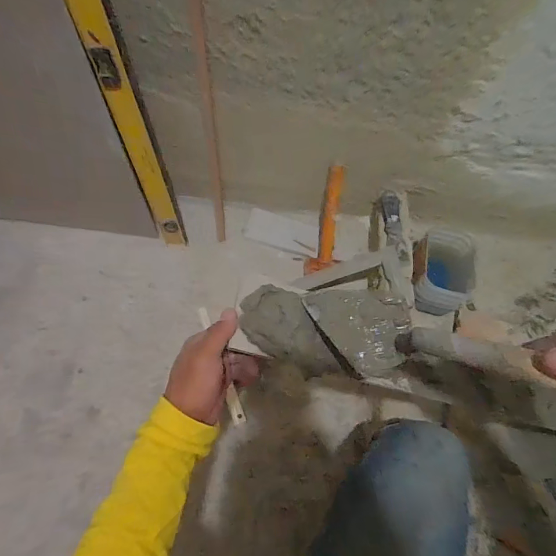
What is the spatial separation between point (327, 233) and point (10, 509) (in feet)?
2.931

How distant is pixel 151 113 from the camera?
2.595 ft

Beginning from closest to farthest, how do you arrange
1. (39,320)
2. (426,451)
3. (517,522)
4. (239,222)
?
1. (426,451)
2. (517,522)
3. (39,320)
4. (239,222)

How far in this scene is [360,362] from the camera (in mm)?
368

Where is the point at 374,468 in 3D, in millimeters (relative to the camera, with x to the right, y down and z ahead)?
(129, 256, 484)

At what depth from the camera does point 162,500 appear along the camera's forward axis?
31.7cm

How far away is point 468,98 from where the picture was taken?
69.7cm

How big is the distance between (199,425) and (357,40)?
0.643m

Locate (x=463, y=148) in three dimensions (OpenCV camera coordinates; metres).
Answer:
(0.398, -0.277, 0.772)

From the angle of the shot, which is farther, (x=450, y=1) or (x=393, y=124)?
(x=393, y=124)

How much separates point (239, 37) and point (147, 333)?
668 millimetres

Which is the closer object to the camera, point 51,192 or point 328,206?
point 328,206

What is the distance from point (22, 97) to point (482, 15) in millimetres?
1042

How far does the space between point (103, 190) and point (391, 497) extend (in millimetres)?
1145

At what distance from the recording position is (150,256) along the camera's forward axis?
0.974 m

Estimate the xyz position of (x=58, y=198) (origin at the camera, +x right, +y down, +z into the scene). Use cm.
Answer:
(-64.8, -23.4, 106.1)

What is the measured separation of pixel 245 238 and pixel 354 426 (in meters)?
0.548

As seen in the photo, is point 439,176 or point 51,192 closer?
point 439,176

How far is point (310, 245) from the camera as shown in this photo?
0.964m

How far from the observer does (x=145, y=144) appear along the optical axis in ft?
2.423

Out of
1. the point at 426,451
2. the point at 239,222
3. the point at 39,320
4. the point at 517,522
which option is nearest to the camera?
the point at 426,451

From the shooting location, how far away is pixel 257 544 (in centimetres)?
69.2

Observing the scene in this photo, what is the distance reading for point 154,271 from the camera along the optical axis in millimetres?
956
